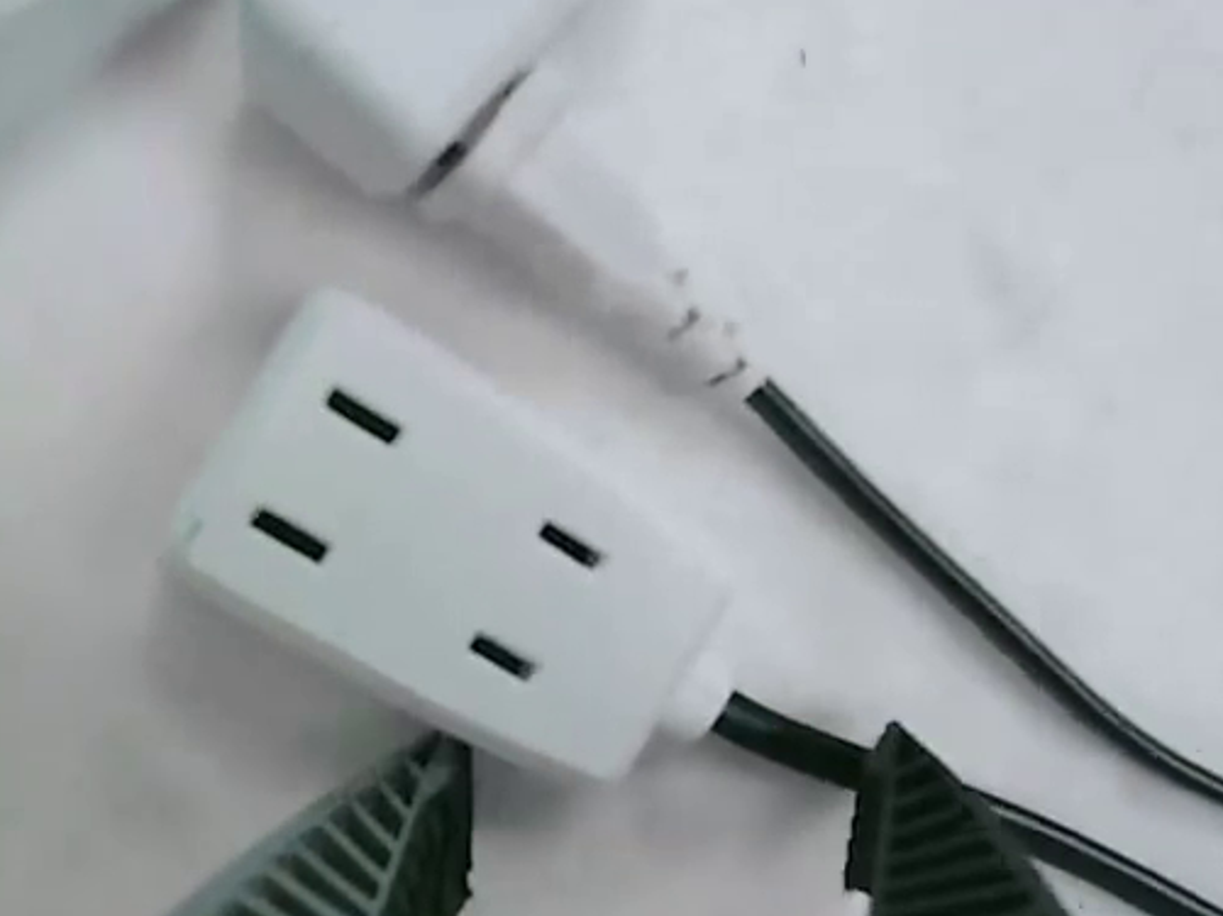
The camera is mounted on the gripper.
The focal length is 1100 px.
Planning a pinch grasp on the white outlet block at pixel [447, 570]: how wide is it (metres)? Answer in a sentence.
The white outlet block at pixel [447, 570] is approximately 0.029 m in width.
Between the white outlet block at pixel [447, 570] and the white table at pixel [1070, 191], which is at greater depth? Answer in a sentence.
Out of the white outlet block at pixel [447, 570] and the white table at pixel [1070, 191], the one further from the camera is the white table.
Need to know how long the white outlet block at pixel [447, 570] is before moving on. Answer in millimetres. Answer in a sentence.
Tip to tip, the white outlet block at pixel [447, 570] measures about 55 mm.
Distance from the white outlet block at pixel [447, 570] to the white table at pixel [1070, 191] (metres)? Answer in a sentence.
The Euclidean distance from the white table at pixel [1070, 191] to the white outlet block at pixel [447, 570] measures 0.082 m.
